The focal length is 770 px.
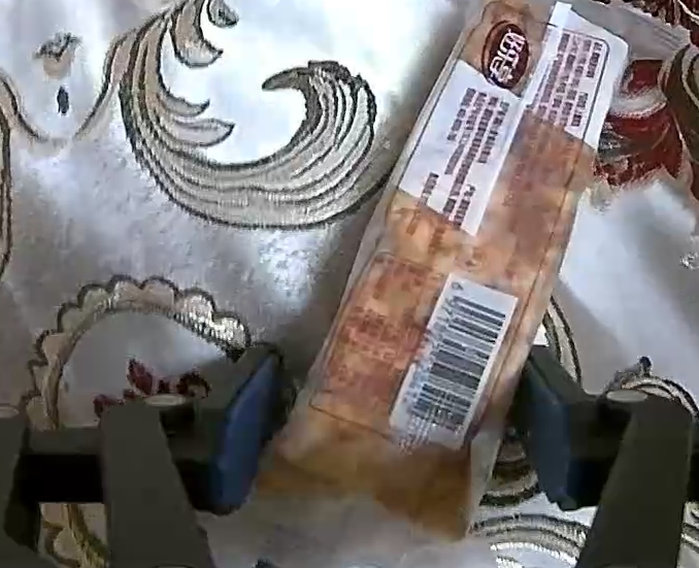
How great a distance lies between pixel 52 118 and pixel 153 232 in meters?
0.045

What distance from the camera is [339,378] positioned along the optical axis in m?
0.138

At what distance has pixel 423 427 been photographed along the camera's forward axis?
0.137 metres

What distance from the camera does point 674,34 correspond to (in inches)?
8.23

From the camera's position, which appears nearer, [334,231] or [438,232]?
[438,232]

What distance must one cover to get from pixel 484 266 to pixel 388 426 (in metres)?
0.035

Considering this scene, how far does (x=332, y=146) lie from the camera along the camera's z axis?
17.9 cm

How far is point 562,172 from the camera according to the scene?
15.1 centimetres

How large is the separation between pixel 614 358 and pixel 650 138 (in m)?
0.065

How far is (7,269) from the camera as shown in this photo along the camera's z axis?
0.542 ft

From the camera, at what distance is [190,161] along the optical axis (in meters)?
0.177

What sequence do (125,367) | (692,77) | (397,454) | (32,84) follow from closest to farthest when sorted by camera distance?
(397,454) → (125,367) → (32,84) → (692,77)

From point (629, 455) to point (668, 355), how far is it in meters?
0.097

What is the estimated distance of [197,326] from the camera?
0.164 meters

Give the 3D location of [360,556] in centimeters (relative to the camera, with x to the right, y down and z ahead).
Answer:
(0.2, 5.3, 14.2)

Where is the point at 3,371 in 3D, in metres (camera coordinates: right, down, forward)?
(-0.074, 0.021, 0.153)

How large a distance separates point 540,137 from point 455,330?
0.146ft

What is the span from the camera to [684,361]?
0.558ft

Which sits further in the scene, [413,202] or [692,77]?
[692,77]

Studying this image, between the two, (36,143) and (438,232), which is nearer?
(438,232)

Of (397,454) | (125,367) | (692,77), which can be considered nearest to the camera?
(397,454)

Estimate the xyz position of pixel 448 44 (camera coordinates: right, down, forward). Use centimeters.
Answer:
(2.6, -6.3, 19.3)
